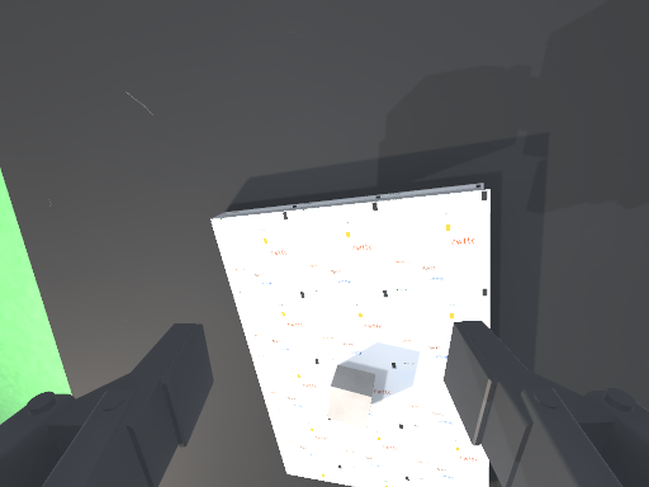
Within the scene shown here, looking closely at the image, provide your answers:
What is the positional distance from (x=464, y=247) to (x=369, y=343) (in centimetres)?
8.6

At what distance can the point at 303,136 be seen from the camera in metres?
0.182

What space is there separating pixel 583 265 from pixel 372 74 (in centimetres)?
15.3

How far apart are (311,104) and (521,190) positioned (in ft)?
0.404

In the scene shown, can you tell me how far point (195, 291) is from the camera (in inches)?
9.86

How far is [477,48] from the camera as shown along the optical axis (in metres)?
0.145

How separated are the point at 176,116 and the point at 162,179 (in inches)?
1.84

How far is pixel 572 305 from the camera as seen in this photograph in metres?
0.174

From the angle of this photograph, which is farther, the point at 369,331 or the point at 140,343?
the point at 140,343

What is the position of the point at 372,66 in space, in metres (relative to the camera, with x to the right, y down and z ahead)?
(0.025, -0.092, 0.159)

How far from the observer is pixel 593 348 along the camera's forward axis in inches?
7.08

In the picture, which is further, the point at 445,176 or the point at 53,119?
the point at 53,119

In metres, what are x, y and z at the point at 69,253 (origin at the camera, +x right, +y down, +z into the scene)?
(-0.231, 0.009, 0.276)

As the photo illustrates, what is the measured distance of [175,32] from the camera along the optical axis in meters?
0.180

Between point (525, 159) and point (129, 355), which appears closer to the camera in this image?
point (525, 159)

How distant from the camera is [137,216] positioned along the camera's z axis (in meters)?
0.239

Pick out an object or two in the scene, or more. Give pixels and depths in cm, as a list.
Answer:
- block [351,396]: 19.5 cm
- book [368,320]: 19.4 cm

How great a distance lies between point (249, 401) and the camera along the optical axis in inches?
11.11
